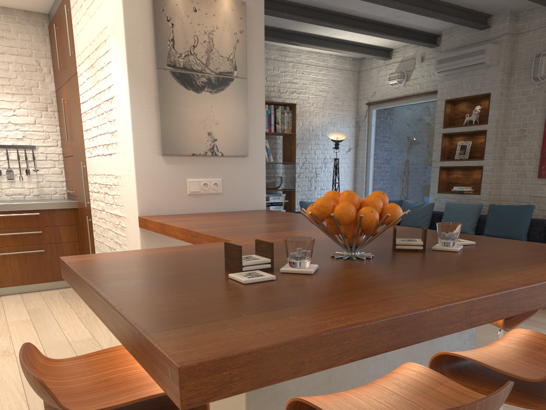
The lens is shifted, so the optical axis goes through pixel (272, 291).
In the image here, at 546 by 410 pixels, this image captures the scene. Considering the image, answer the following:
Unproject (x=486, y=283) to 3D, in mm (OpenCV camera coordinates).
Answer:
(551, -21, 1202)

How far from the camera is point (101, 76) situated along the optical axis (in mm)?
3381

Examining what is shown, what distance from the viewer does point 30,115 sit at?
4968 millimetres

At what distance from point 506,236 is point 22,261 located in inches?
209

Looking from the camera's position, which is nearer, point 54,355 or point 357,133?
point 54,355

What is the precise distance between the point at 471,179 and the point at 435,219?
2.39 feet

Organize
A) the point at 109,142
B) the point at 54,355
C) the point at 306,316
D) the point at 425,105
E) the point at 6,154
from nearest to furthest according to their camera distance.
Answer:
the point at 306,316, the point at 54,355, the point at 109,142, the point at 6,154, the point at 425,105

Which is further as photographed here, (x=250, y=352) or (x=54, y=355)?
(x=54, y=355)

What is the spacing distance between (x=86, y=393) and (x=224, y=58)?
2700mm

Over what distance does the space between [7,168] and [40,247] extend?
976 mm

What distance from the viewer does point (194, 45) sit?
9.95ft

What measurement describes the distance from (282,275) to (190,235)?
1171 millimetres

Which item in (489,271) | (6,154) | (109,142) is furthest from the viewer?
(6,154)

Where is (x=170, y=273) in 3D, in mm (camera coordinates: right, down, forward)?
(-294, -52, 1340)

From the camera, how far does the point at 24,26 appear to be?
4782mm

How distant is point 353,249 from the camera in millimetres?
1547

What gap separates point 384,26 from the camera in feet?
19.7

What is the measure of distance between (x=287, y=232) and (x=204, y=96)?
57.9 inches

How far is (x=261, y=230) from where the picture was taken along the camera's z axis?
7.62ft

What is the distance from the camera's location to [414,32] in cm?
629

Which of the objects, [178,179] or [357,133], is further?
[357,133]

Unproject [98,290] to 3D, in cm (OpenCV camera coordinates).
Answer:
(-43, 0, 115)

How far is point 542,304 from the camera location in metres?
1.23
